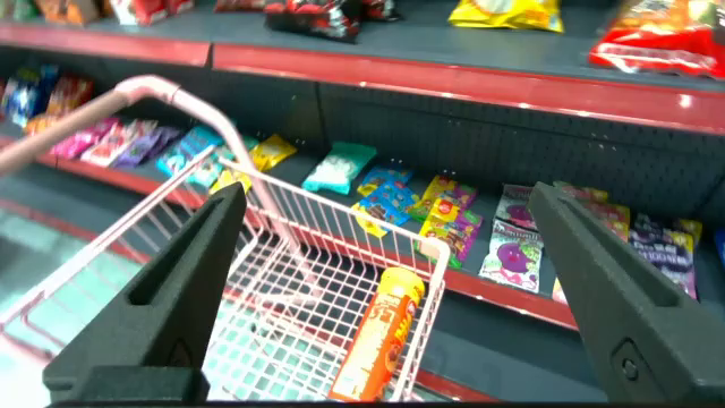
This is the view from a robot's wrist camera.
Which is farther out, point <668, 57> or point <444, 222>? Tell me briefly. I'd go with point <444, 222>.
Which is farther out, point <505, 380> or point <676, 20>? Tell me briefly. I'd go with point <505, 380>.
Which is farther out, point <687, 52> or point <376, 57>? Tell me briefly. I'd go with point <376, 57>.
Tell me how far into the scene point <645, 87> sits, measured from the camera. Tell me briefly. Maybe 37.8 cm.
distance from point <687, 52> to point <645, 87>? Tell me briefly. Close to 5.2 cm.
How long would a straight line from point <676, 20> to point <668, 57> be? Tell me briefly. Approximately 3.6 cm.
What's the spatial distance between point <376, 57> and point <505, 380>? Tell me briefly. The distance is about 84.0 cm.
